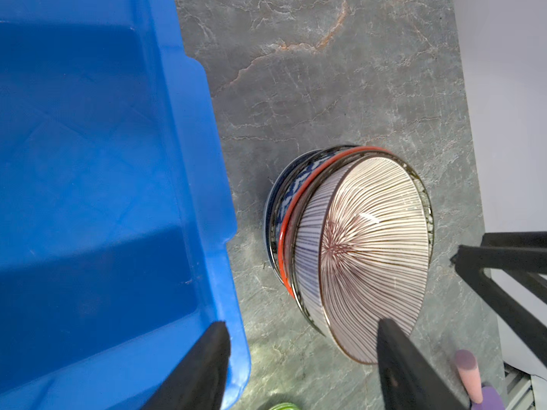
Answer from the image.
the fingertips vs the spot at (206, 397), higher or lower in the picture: higher
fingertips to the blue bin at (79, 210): 0.178 meters
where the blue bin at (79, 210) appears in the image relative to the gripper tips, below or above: above
